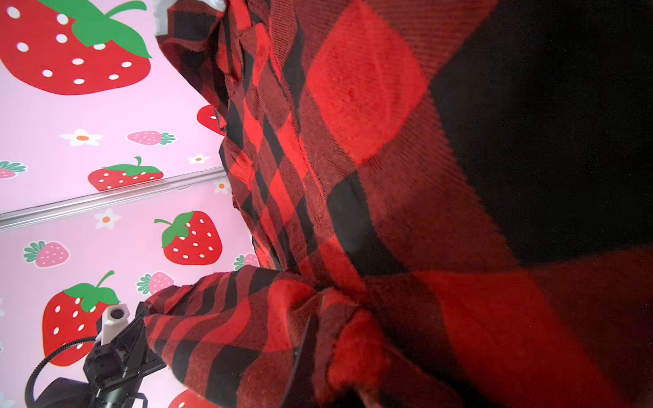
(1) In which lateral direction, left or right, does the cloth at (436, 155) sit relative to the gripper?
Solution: From what I can see, right.
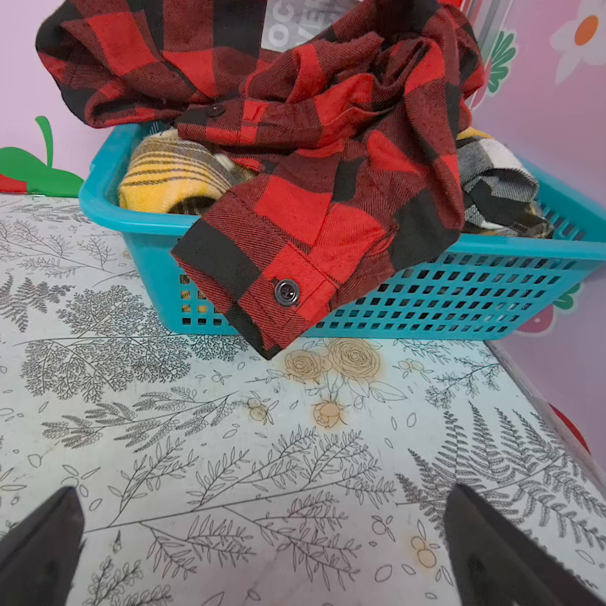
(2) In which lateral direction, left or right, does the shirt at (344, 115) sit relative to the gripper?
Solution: From what I can see, right.
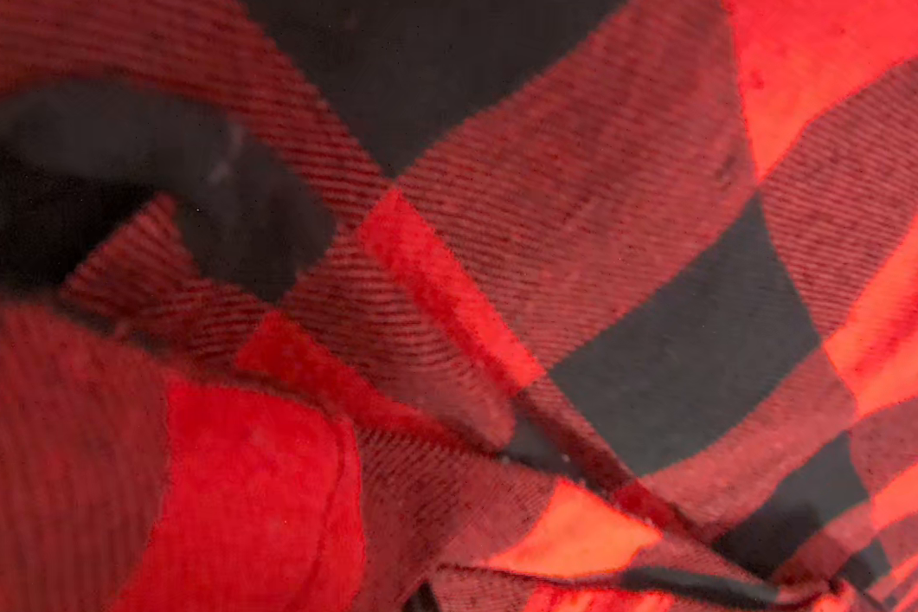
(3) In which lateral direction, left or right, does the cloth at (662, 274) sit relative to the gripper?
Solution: From what I can see, right.
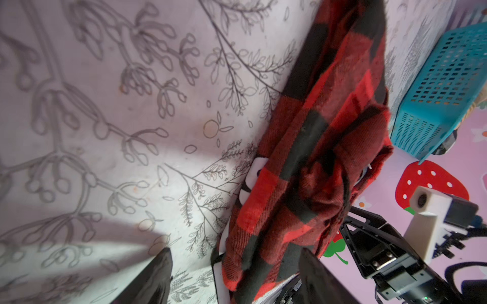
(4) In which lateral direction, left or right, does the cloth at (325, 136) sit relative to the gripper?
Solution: From what I can see, right.
